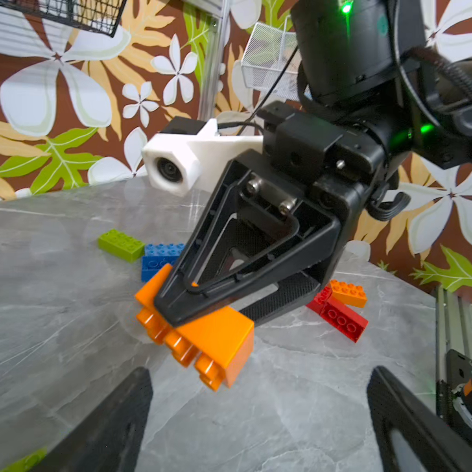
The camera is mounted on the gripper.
Input: Find the left/right offset of the orange lego brick near (210, 343) relative to the tips of the gripper. (Unit: inches)
Output: 0.9 in left
Input: How far away along the pointing direction is the orange lego brick near (210, 343) from the gripper fingertips (inches)?
Output: 1.2 in
